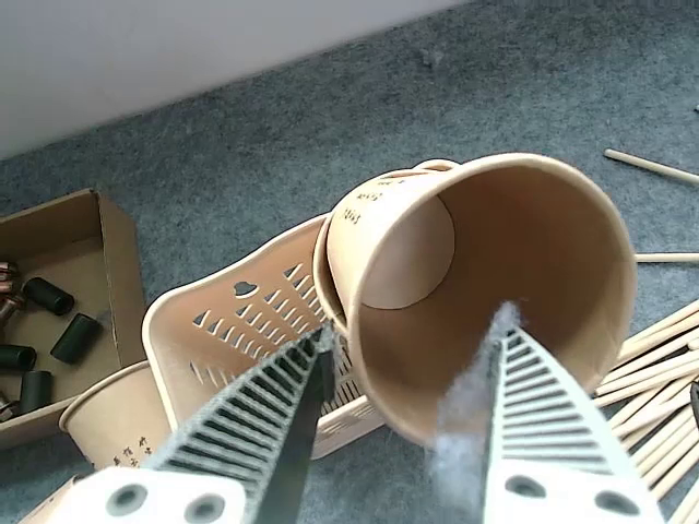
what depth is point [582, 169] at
around 36.8 cm
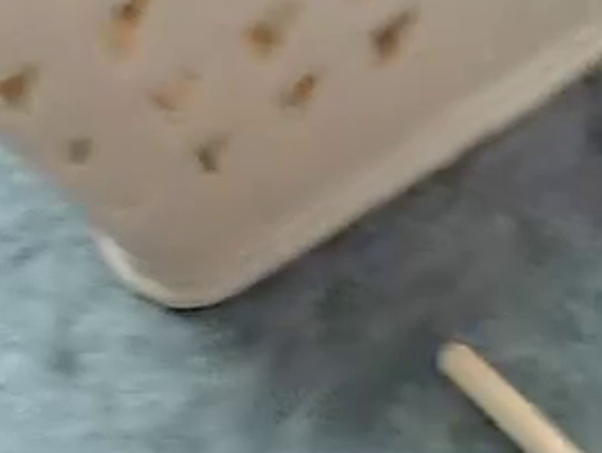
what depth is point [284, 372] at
around 17.2 cm
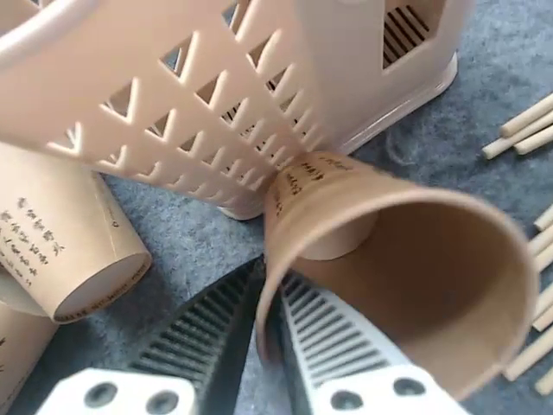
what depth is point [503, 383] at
around 16.8 cm
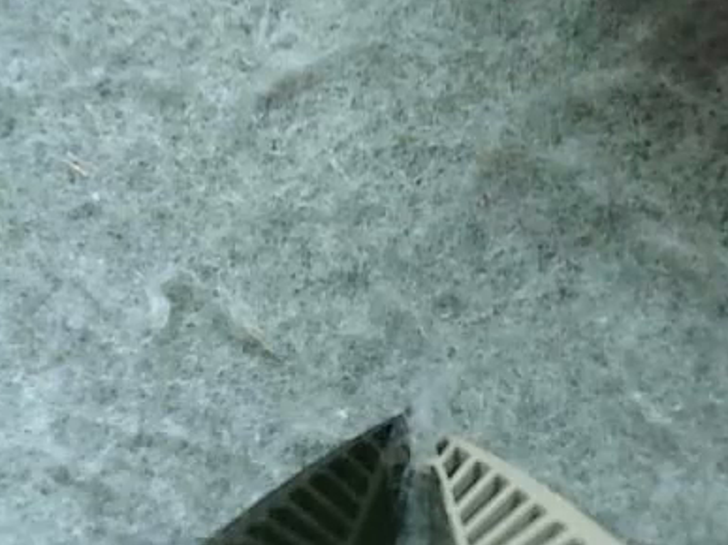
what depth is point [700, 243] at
around 12.8 cm
